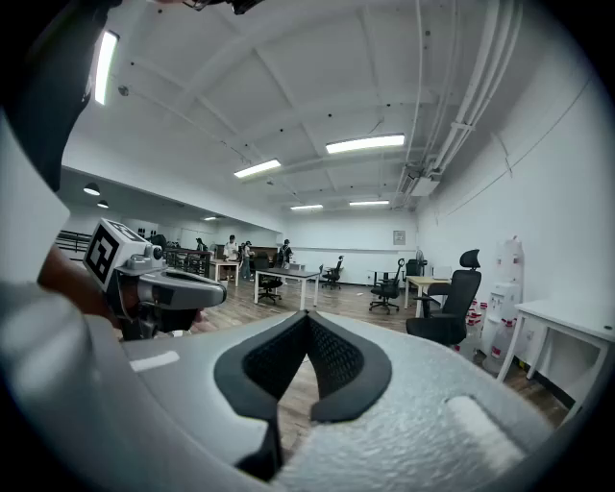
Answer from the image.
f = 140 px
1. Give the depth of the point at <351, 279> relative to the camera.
Around 215.8 inches.
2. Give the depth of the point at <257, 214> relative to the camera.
Around 204.7 inches.
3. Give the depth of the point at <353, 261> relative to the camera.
Around 217.8 inches.
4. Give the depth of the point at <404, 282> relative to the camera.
Around 177.5 inches.
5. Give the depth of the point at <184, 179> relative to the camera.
Around 110.6 inches.
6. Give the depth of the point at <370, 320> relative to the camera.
Around 90.1 inches.
